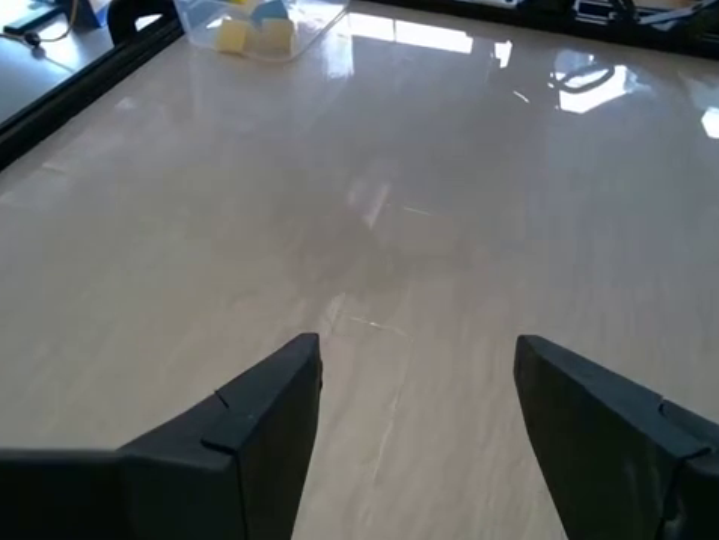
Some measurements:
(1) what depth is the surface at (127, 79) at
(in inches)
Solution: 17.5
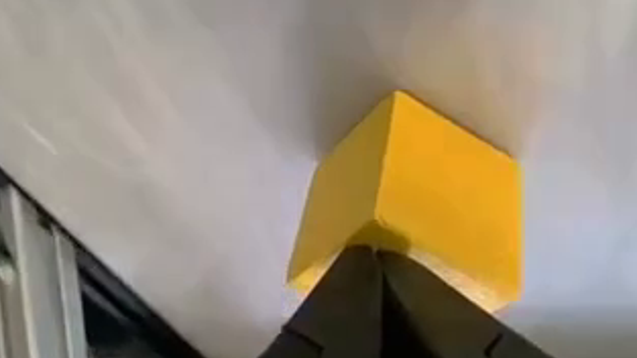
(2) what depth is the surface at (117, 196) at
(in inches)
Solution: 6.4
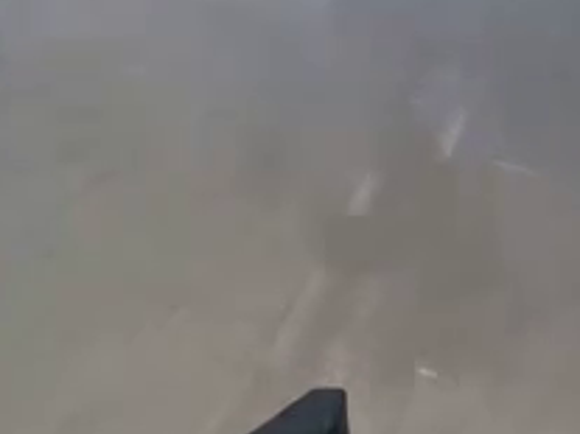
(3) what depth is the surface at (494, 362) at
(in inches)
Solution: 10.9
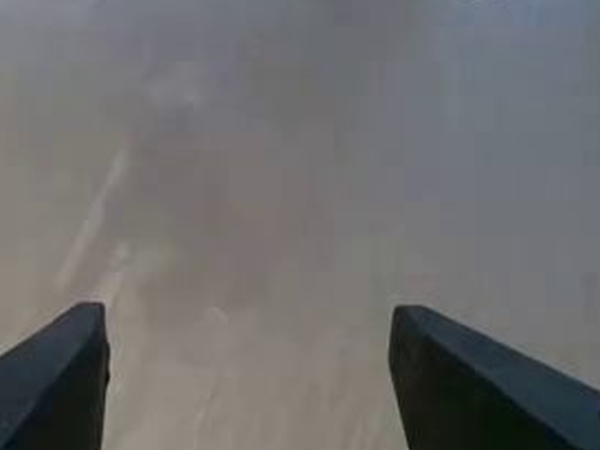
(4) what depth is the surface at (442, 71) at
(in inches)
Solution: 16.0
